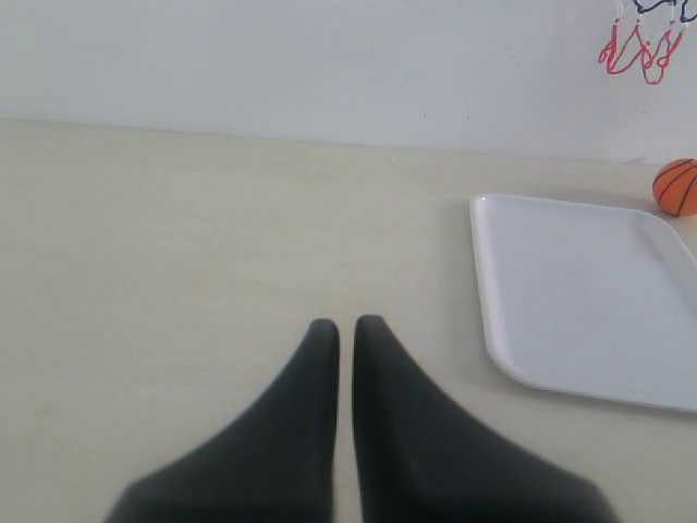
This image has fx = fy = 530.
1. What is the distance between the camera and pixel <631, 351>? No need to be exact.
About 40 cm.
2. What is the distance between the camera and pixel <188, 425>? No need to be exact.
About 33 cm.
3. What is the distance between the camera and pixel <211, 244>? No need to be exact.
About 48 cm.
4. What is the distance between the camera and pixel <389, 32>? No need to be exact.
About 61 cm.
